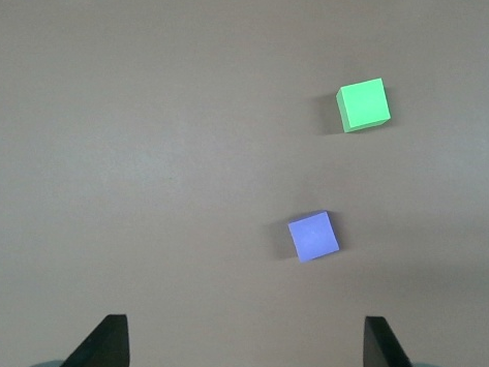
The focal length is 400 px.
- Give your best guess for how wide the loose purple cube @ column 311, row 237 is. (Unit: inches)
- Maybe 2.4 in.
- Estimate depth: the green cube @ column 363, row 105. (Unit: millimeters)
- 580 mm from the camera.
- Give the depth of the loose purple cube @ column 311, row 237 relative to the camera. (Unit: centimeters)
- Around 58.6 cm.
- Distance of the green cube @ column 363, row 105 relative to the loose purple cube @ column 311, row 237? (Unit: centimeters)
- Just about 20.5 cm.
